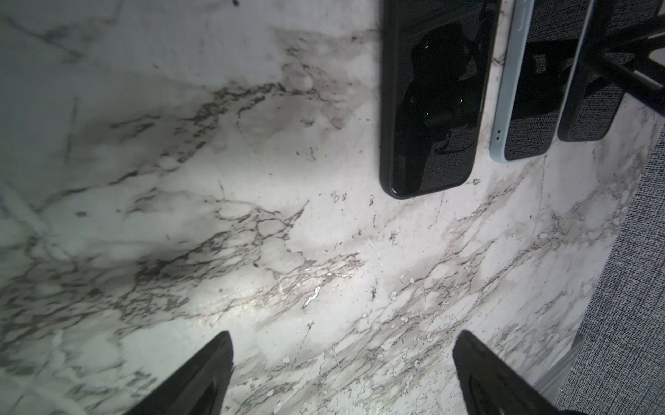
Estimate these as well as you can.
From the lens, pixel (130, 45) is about 8 centimetres away.
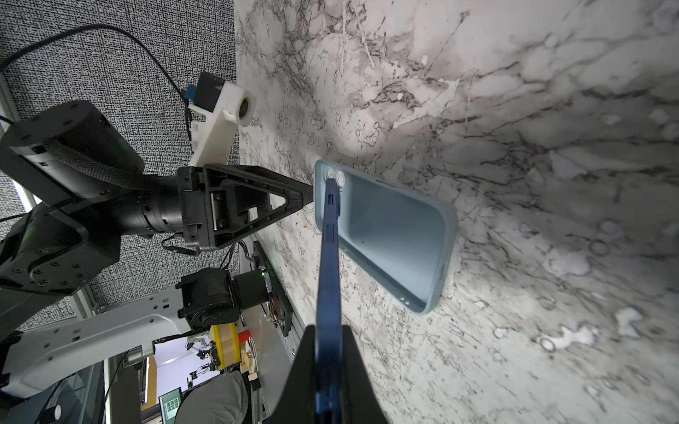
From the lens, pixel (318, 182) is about 26 centimetres away.
